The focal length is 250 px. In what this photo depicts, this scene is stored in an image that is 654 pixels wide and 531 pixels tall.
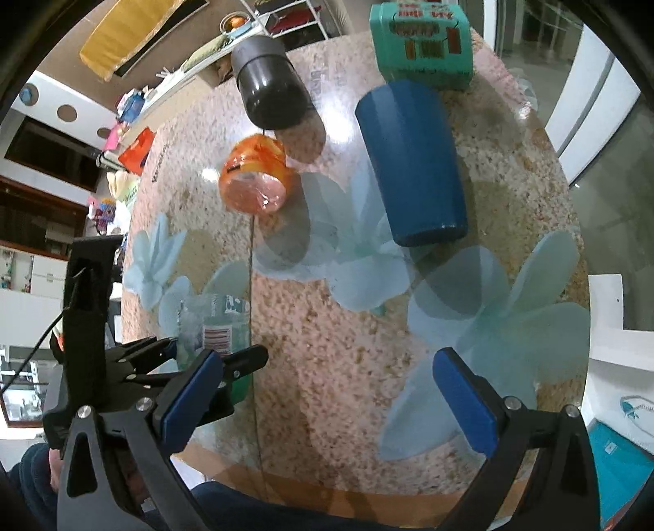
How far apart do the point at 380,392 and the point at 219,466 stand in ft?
0.78

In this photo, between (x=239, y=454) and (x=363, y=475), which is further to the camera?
(x=239, y=454)

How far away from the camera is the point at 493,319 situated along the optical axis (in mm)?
162

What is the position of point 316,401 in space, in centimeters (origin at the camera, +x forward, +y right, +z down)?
(20.1, -1.1, 10.8)

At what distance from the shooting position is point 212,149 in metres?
0.29

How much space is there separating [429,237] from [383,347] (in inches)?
3.59

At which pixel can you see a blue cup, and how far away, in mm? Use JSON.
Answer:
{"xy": [413, 159], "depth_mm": 139}

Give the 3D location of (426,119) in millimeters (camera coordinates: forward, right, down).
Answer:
(133, 64, -104)

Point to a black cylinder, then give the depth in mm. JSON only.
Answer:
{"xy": [271, 95], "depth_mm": 197}

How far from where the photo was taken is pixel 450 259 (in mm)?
180

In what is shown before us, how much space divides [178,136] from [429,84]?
41.3cm

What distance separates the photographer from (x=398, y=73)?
6.74 inches

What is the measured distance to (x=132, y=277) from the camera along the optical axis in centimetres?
33.1

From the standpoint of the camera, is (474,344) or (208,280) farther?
(208,280)

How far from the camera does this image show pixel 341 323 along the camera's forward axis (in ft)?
0.67

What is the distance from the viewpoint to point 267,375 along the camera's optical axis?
0.22m

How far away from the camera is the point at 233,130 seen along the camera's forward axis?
28.5cm

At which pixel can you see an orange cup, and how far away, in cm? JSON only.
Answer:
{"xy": [256, 179], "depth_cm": 18.8}

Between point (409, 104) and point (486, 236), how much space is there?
0.383 ft

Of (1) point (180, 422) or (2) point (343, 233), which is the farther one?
(2) point (343, 233)

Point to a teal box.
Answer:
(421, 44)
